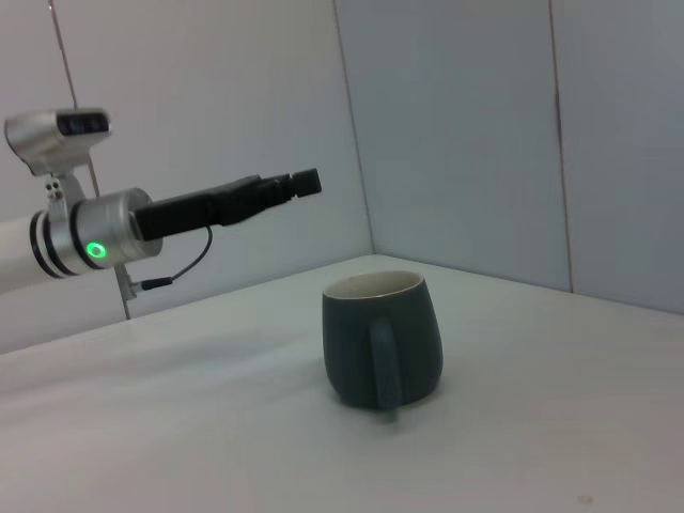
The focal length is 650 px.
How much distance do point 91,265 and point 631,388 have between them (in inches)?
16.88

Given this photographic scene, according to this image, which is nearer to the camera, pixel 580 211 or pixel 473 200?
pixel 580 211

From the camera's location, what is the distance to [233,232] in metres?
0.94

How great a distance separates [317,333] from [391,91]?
0.38 m

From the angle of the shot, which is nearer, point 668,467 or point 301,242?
point 668,467

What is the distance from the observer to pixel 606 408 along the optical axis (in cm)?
43.7

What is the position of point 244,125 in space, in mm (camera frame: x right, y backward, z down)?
(-150, -925, -189)

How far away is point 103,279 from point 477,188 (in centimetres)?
49.4

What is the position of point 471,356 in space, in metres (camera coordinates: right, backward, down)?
(0.106, -0.560, 0.085)

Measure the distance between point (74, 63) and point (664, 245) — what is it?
27.80 inches

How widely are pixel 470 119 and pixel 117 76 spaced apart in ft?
1.49

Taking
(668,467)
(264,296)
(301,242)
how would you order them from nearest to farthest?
(668,467), (264,296), (301,242)

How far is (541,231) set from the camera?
2.319 feet

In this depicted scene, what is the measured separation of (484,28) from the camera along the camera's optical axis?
706mm

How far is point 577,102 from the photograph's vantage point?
2.044 feet

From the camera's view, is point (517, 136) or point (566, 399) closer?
point (566, 399)

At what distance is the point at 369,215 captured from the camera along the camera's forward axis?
102.5cm

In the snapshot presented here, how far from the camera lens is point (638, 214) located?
0.59 m

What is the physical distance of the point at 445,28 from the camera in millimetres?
761

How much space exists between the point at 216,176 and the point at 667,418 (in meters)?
0.67

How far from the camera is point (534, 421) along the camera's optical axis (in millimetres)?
435

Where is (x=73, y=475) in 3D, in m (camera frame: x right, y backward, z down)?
(-0.192, -0.456, 0.151)

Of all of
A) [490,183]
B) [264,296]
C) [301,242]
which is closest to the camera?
[490,183]
